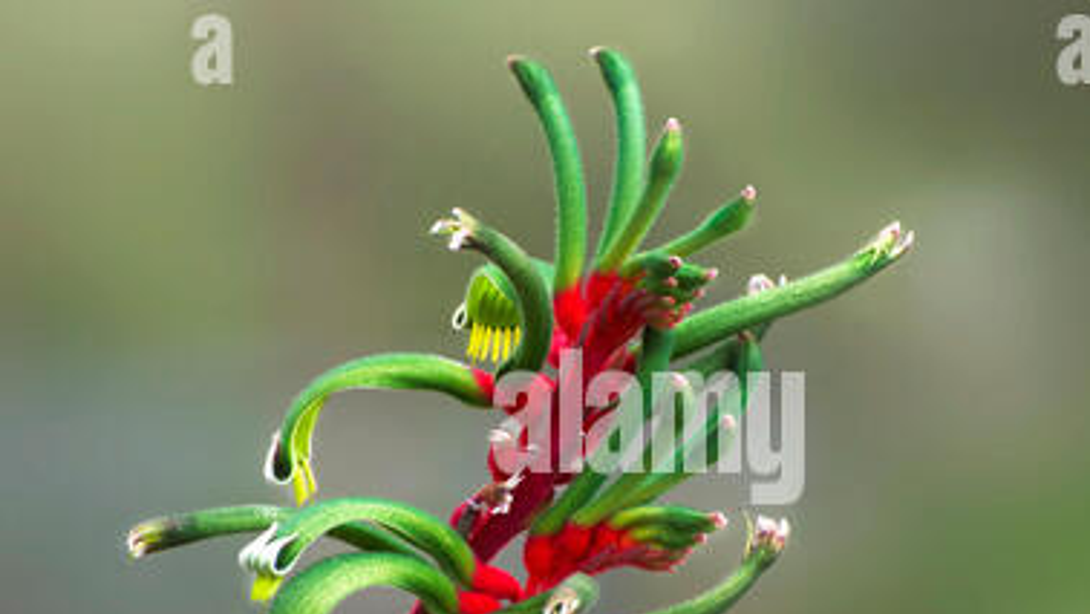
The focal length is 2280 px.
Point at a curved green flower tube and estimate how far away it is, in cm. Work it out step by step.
Pixel: (243, 526)
Endpoints: (134, 528), (410, 549)
Span in pixels = sqrt((410 - 134)**2 + (549 - 528)**2) = 277 px
Actual span ~ 6.7 cm
Distance = focal length * actual span / span in pixels = 2280 * 6.7 / 277 = 55.1 cm
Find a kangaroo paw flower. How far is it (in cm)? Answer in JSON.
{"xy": [526, 471], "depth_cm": 57.2}
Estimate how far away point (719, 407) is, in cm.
56.2
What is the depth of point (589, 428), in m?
0.571
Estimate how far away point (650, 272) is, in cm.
55.2
